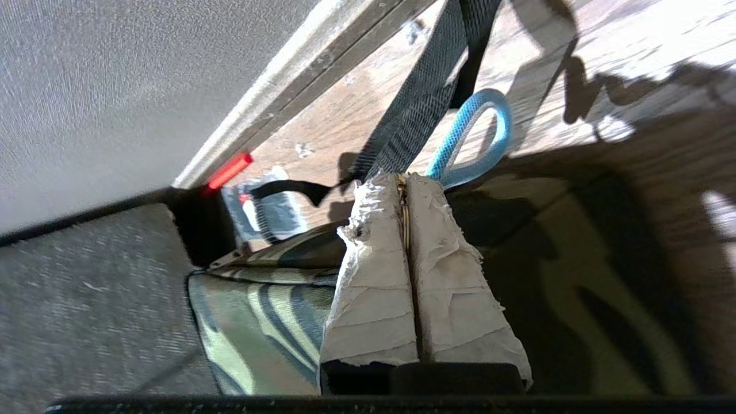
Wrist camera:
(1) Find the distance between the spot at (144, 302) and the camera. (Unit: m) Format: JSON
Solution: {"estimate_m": 0.535}
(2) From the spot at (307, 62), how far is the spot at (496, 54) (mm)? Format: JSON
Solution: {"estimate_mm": 137}
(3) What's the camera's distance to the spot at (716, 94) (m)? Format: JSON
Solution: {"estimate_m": 0.173}
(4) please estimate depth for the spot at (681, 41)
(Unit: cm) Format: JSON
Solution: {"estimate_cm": 17.5}
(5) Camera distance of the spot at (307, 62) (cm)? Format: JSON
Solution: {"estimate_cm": 28.2}
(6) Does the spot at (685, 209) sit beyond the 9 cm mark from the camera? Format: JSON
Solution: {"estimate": true}
